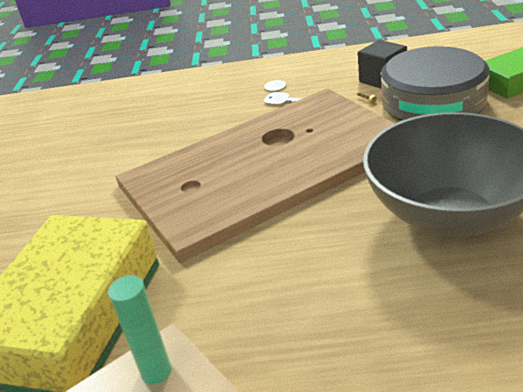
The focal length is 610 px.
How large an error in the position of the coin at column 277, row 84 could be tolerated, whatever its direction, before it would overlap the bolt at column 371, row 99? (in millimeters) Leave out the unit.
74
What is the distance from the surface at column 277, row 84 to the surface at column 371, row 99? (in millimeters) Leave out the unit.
100
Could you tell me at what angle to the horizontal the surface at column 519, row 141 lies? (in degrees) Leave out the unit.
76
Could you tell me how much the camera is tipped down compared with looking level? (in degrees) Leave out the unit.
35
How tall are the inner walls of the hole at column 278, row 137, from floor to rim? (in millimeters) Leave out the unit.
9
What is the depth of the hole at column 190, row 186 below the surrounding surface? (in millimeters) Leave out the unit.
4
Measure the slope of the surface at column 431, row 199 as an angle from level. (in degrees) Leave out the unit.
0
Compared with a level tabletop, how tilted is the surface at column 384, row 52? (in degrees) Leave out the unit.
1
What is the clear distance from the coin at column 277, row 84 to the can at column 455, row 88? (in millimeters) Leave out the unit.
98
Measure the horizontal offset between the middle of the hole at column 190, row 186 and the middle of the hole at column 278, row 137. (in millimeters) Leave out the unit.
86
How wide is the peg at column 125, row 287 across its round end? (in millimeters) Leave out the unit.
15
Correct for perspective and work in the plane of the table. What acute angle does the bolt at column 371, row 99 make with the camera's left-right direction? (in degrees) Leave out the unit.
52
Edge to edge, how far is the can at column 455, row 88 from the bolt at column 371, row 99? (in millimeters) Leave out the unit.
5
